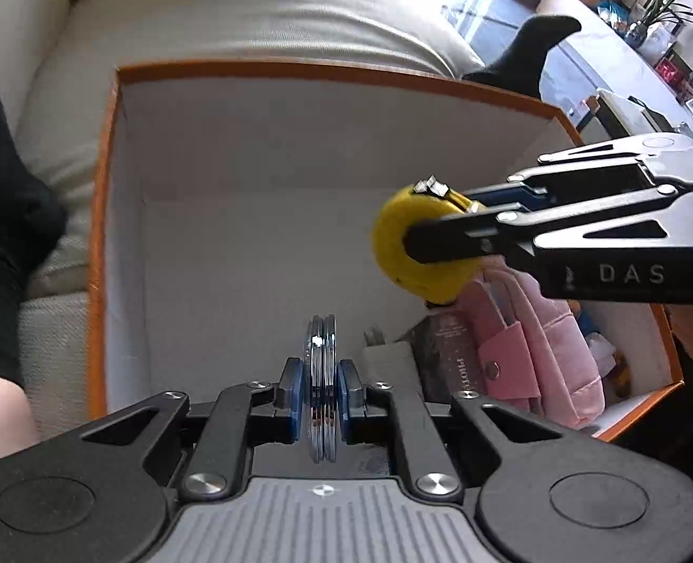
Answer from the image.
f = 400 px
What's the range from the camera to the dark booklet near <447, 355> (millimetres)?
189 millimeters
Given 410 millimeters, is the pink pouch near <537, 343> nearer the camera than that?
yes
